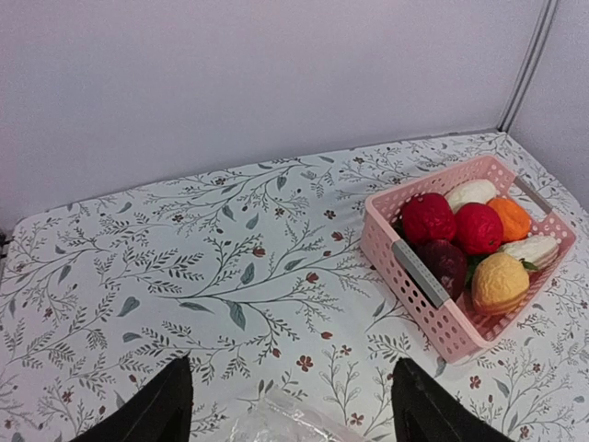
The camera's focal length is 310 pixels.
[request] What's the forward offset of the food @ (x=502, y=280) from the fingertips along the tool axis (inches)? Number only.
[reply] 6.8
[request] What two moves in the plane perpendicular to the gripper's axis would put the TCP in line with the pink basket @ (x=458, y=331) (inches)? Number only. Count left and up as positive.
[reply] -6.2, -4.7
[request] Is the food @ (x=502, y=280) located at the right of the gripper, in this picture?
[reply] Yes.
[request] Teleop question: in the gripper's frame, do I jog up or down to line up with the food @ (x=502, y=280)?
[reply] down
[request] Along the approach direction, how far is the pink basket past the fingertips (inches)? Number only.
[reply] 4.8
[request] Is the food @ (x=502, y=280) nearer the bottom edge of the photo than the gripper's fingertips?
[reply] No.
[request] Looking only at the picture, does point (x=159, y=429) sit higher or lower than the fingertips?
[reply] Lower.
